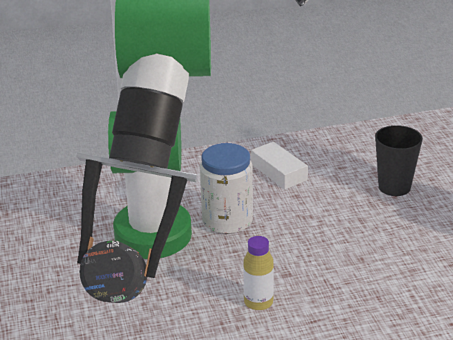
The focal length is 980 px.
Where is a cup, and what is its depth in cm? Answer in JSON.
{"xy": [397, 158], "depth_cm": 160.6}
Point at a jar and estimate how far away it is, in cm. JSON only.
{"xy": [226, 188], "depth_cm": 152.5}
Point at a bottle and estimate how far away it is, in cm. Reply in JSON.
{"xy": [258, 274], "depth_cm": 138.6}
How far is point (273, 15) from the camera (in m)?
3.995
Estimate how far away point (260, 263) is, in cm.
138.0
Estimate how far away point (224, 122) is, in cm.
327.1
